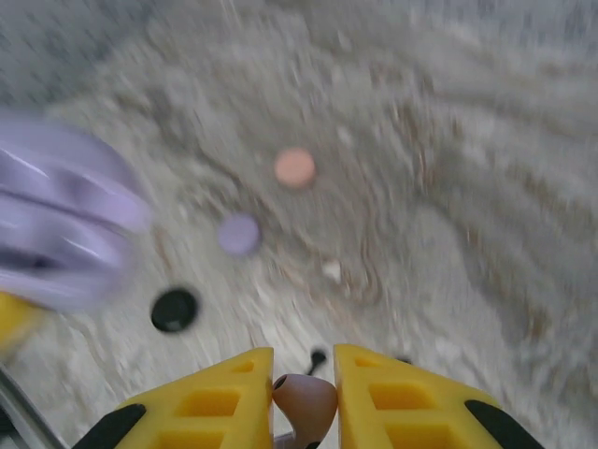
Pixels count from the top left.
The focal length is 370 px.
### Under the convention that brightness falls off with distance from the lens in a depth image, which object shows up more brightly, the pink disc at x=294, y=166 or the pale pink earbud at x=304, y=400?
The pale pink earbud

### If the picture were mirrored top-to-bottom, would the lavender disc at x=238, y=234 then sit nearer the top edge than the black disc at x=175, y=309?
No

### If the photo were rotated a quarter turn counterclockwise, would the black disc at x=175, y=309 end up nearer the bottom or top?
Bottom

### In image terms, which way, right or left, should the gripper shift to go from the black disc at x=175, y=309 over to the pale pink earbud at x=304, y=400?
Right

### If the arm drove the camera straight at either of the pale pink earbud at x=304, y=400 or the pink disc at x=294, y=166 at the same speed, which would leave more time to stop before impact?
The pink disc

